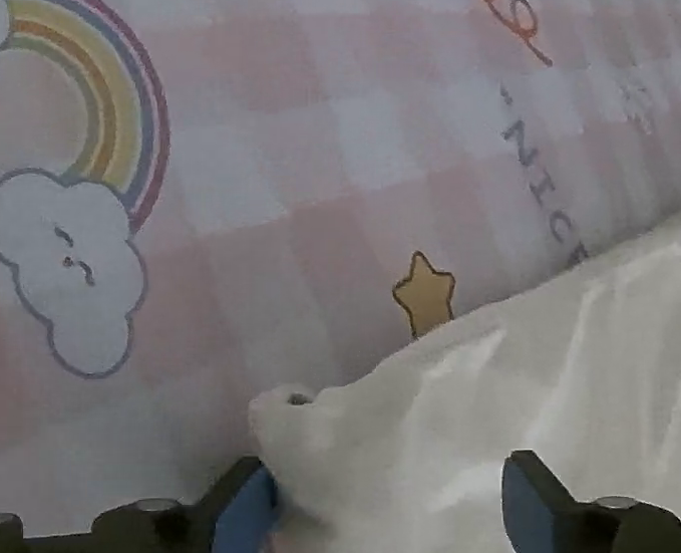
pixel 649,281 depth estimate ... 11 in
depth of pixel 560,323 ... 9 in
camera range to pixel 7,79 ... 6 in
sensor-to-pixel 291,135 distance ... 7 in
